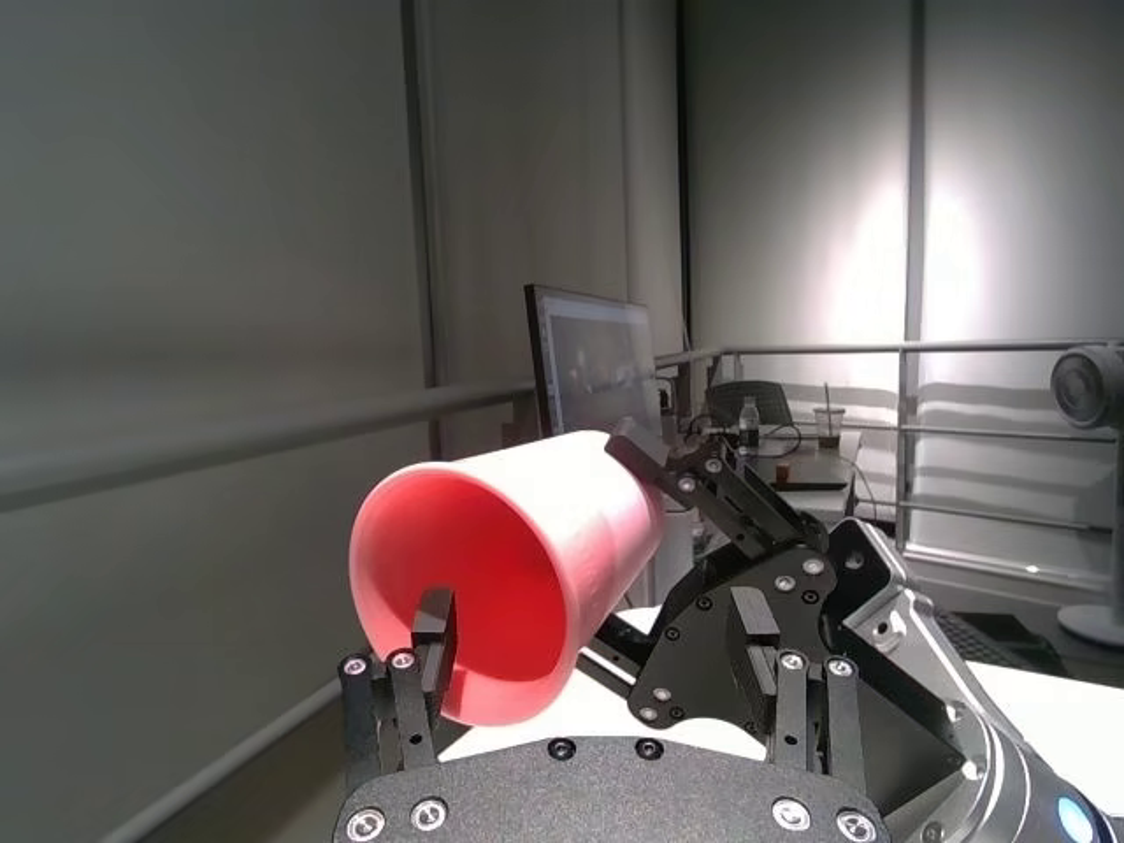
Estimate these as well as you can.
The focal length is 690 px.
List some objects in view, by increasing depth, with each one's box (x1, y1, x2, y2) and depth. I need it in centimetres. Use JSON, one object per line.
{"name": "computer monitor", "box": [525, 285, 660, 436], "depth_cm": 120.9}
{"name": "clear plastic bottle", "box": [738, 397, 760, 453], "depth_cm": 202.7}
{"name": "white fan", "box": [1050, 346, 1124, 648], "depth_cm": 213.6}
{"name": "black office chair", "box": [706, 381, 792, 427], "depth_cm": 285.6}

